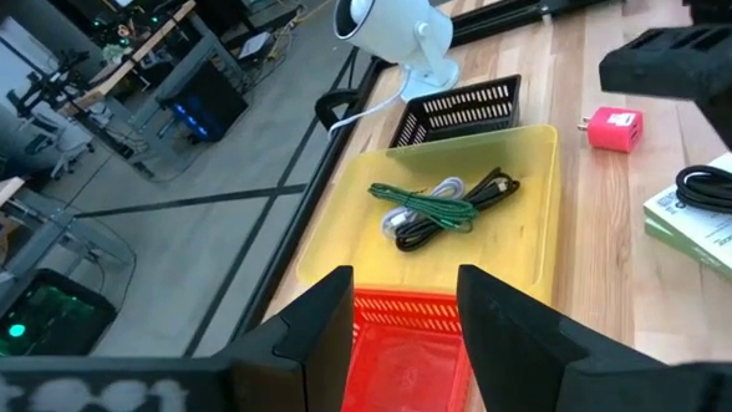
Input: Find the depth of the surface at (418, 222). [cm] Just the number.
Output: 45.1
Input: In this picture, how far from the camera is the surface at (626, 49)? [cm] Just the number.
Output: 20.2
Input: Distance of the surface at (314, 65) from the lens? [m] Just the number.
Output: 3.294
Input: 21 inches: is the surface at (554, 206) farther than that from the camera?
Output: no
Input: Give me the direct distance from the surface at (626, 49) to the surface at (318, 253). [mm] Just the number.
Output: 345
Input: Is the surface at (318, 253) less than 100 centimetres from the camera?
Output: yes
